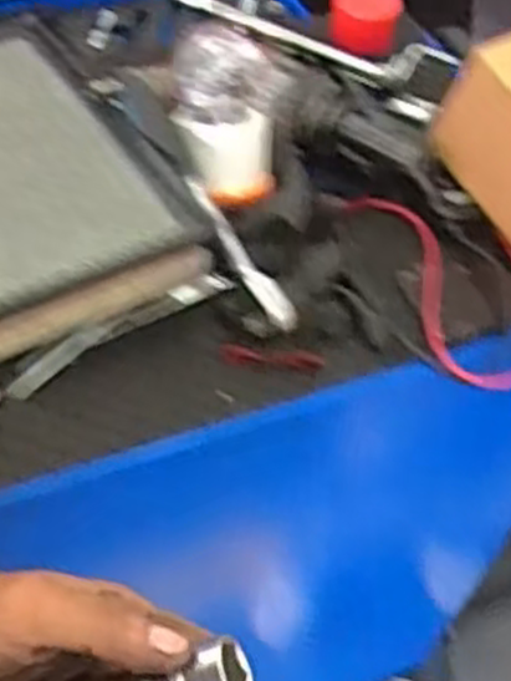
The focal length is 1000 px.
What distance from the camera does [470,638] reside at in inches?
62.81

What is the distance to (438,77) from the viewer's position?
93.9cm

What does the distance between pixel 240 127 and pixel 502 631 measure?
1.120 metres

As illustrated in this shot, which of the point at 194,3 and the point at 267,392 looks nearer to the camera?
the point at 267,392

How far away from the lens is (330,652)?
1477 mm

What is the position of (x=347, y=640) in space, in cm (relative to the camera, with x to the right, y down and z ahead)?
(13.3, 43.6, 149.6)

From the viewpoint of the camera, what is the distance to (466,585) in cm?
153.3

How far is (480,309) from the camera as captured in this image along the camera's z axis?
831 mm

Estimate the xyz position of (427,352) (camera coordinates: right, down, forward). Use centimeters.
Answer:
(13.1, 0.9, 77.4)

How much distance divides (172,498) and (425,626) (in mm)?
533

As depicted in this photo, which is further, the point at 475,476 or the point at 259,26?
the point at 475,476

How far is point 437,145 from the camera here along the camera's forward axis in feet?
3.034

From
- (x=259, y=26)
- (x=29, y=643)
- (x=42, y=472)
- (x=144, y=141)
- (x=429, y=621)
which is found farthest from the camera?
(x=429, y=621)

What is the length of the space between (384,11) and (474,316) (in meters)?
0.375

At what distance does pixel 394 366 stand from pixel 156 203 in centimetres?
22.0

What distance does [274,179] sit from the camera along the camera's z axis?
857 millimetres

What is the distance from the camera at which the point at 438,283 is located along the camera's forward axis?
0.817m

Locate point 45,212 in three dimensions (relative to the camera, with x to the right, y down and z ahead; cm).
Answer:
(-15.3, -9.3, 71.5)

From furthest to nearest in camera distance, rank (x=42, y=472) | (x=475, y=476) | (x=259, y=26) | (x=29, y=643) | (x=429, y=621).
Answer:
1. (x=429, y=621)
2. (x=475, y=476)
3. (x=259, y=26)
4. (x=42, y=472)
5. (x=29, y=643)

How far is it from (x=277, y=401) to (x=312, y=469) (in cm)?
61.3

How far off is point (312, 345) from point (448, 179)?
228 mm

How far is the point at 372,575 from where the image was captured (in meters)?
1.547

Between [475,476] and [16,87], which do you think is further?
[475,476]
